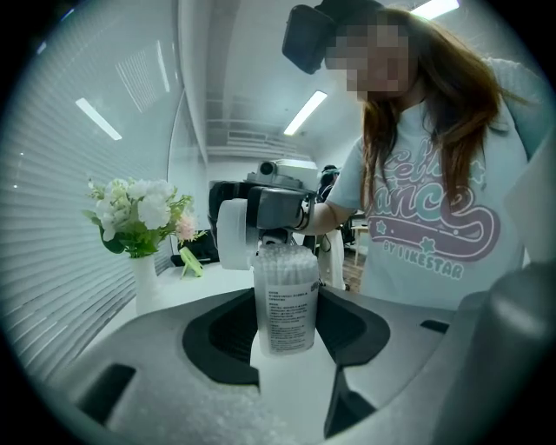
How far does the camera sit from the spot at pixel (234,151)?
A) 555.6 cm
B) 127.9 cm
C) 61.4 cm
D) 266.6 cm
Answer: D
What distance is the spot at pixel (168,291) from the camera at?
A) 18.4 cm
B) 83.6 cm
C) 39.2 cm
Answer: C
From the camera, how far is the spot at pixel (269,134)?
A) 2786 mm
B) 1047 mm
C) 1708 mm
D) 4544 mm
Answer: A
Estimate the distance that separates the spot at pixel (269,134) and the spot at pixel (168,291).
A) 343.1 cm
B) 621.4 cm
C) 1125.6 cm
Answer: A
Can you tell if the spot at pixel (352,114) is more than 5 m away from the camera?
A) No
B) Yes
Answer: A
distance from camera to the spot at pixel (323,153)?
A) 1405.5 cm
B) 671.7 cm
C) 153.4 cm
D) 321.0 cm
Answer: D
